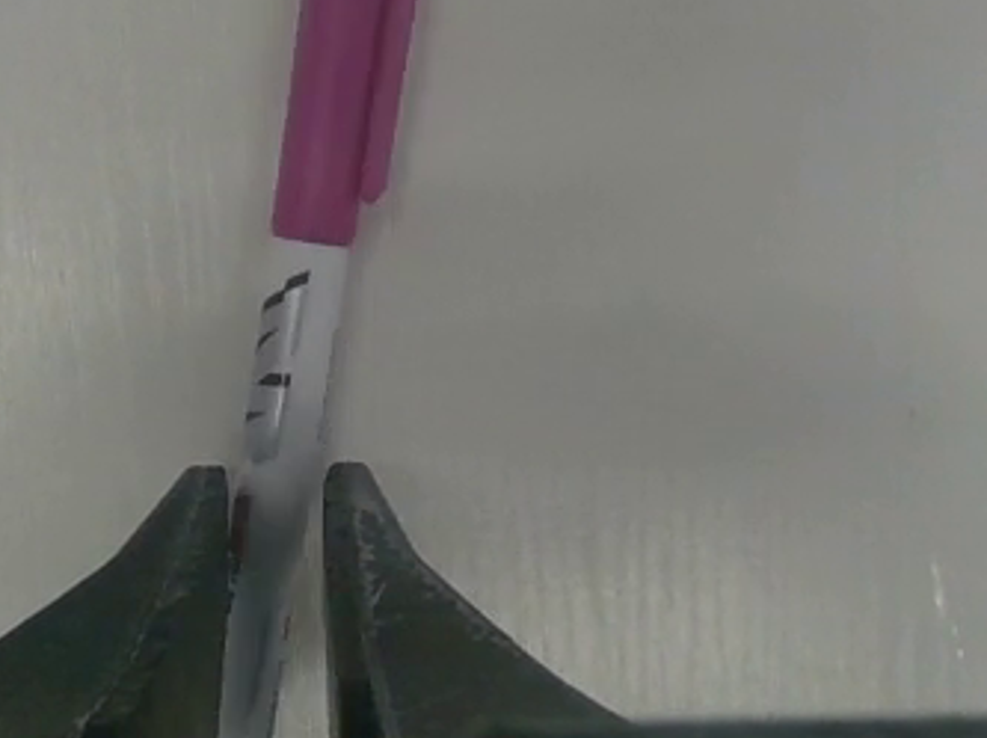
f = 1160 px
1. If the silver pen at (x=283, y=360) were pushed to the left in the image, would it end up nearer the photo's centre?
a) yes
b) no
b)
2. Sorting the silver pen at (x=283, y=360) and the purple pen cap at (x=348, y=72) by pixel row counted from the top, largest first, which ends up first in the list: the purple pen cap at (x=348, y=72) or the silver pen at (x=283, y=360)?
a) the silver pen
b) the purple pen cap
a)
